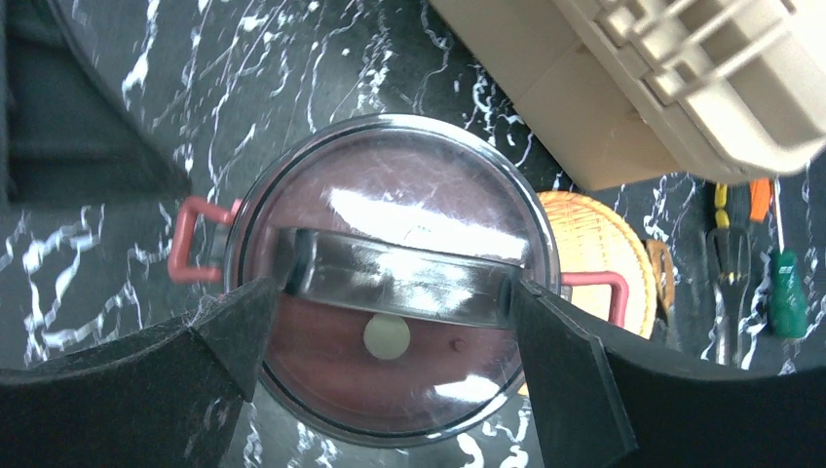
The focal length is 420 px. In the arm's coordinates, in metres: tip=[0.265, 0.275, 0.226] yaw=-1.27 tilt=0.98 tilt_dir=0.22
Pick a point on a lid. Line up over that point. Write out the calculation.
Lid: pixel (394, 179)
Spot straight below the gripper: (391, 288)
Gap right in the image ≈ 0.004 m
Gap up in the image ≈ 0.048 m
Image right, in the arm's axes = (cos(yaw), sin(yaw)) = (cos(-1.27), sin(-1.27)) = (0.296, -0.955)
Image up, in the arm's axes = (-sin(yaw), cos(yaw)) = (0.955, 0.296)
Move = gap right * image right + gap up * image up = 0.004 * (0.296, -0.955) + 0.048 * (0.955, 0.296) = (0.047, 0.010) m
Target = tip + move = (0.265, 0.275) + (0.047, 0.010) = (0.312, 0.285) m
Distance to move = sqrt(0.047^2 + 0.010^2) = 0.048 m
Lined up before moving (within 0.02 m)? 0.048 >= 0.02, so no
